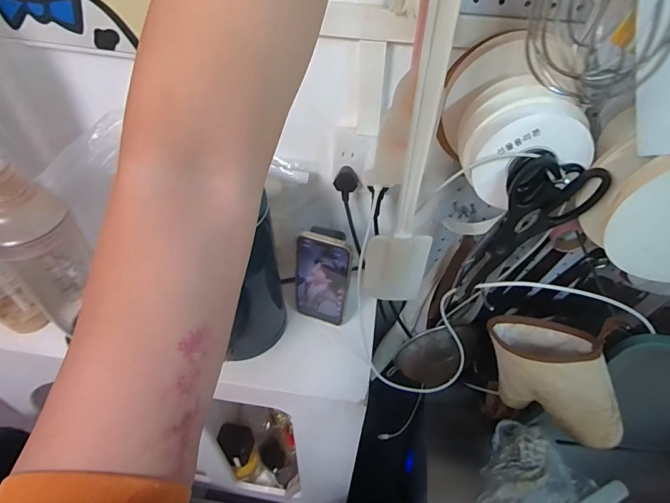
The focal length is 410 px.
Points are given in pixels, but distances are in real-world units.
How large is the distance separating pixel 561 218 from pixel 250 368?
0.44 metres

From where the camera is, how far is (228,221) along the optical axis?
0.632 feet

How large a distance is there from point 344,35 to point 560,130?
24.9 cm

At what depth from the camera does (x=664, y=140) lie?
0.31m

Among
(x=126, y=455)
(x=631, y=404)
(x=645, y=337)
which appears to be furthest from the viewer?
(x=631, y=404)

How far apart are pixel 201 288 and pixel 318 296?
428mm

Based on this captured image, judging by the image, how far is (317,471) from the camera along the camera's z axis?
32.06 inches

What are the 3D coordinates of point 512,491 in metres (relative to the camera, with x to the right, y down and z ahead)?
(0.280, 0.379, 0.641)

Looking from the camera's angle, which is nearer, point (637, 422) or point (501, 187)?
point (501, 187)

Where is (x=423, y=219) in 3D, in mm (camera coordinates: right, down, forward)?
(139, -49, 635)

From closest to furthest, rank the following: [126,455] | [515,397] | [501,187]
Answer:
[126,455], [501,187], [515,397]

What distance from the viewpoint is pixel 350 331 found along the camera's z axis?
0.62 m

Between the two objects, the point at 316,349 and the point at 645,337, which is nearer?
the point at 645,337

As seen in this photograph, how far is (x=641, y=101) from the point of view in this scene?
30.9cm

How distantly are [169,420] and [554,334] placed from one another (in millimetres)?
508

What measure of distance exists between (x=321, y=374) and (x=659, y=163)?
45.1cm

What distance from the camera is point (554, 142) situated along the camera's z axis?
1.166 ft

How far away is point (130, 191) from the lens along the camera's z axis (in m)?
0.18

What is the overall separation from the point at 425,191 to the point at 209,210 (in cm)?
45.0

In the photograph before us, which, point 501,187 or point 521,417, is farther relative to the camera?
point 521,417

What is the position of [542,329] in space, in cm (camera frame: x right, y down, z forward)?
(27.5, 10.4, 53.8)

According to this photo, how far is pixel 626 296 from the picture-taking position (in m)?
0.66

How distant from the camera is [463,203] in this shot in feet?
1.93
